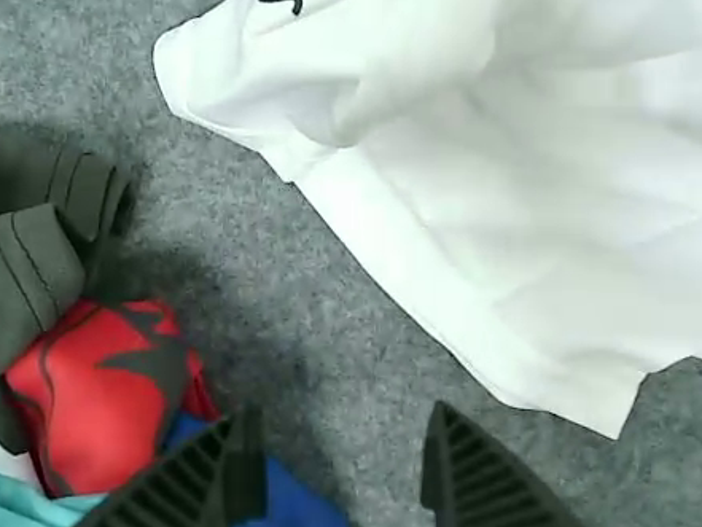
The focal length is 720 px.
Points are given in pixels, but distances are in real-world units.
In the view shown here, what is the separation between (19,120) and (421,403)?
167 millimetres

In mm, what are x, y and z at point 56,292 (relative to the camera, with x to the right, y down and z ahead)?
(-81, 8, 193)

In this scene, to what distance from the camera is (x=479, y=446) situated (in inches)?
4.52

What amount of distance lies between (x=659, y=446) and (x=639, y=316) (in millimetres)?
47

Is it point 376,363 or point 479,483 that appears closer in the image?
point 479,483

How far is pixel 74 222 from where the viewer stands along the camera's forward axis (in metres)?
0.210

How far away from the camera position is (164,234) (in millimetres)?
243

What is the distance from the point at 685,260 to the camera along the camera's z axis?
0.243 meters

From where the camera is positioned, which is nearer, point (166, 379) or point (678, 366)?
point (166, 379)

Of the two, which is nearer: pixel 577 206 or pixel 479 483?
pixel 479 483

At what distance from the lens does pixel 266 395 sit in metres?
0.247

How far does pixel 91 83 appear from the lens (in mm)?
240

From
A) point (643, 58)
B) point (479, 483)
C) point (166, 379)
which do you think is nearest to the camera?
point (479, 483)

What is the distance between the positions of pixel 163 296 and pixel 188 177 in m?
0.042

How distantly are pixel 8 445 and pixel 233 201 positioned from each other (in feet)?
0.339

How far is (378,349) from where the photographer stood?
246 millimetres

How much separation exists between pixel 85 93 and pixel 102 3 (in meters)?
0.029

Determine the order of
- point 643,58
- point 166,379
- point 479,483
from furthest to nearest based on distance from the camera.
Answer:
1. point 643,58
2. point 166,379
3. point 479,483

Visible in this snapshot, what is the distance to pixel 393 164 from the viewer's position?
0.781ft

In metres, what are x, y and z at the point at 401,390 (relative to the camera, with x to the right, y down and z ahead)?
(0.018, 0.044, 0.247)

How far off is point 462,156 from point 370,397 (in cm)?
8.6

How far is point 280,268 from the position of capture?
24.4cm

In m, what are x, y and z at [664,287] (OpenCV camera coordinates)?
(0.102, 0.008, 0.243)
